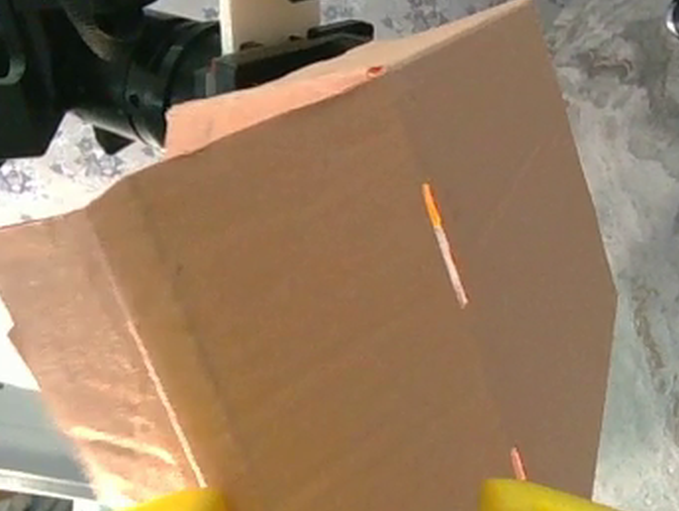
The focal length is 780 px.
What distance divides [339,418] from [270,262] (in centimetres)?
2.1

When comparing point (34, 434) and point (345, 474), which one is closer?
point (345, 474)

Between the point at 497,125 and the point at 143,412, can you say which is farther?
the point at 497,125

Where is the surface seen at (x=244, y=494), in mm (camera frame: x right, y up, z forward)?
(-11, -27, 88)

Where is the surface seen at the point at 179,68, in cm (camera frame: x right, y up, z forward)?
(-6.2, 7.2, 29.7)

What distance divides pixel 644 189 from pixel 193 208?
499 millimetres

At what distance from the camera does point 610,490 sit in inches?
17.25

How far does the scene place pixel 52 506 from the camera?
2.381 feet

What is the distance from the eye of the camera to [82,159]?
2.278ft

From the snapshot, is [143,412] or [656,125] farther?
[656,125]

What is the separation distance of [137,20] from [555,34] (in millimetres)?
515

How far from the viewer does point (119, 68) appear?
1.018 ft

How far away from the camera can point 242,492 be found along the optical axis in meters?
0.088

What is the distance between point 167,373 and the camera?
8.3 centimetres

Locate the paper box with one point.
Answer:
(363, 286)

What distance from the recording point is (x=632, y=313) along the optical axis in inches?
19.04

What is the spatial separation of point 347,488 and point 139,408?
27mm

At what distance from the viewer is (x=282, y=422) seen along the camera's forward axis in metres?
0.089
